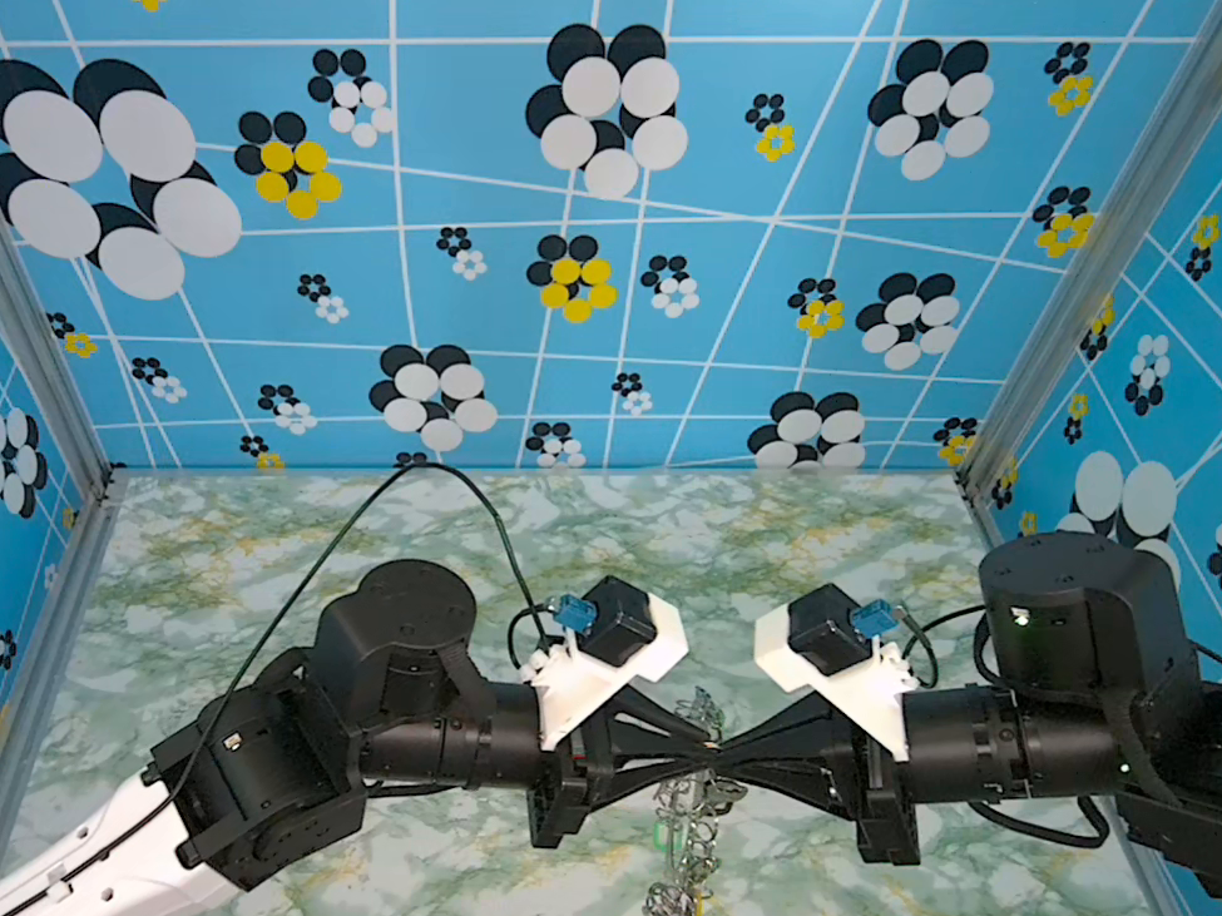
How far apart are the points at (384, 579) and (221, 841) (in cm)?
13.8
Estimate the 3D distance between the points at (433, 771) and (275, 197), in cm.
71.7
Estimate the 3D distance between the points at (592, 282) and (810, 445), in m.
0.399
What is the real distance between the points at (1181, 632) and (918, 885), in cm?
57.0
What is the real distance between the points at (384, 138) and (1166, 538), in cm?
88.5
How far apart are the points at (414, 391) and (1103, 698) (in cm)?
89.3
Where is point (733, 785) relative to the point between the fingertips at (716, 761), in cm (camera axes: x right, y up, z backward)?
1.3, -1.6, -0.9
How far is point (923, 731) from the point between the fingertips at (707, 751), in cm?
11.4
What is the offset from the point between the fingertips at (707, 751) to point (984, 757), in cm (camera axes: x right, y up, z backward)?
11.3, 1.4, 8.0
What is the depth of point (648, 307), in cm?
107.5
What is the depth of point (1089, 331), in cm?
103.8
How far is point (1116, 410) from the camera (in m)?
1.007
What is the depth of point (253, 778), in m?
0.430
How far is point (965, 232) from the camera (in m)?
0.998
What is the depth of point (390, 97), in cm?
89.2
